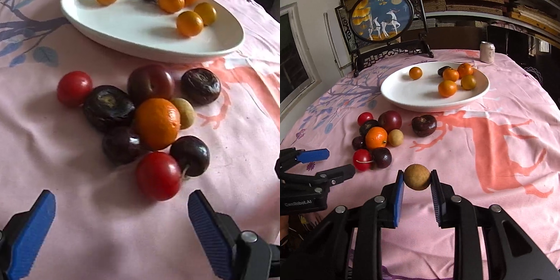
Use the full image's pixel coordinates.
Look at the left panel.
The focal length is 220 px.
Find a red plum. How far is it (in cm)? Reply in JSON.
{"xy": [158, 176], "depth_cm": 13.4}
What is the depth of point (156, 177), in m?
0.135
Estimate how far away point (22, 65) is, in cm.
21.3
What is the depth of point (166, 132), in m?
0.149
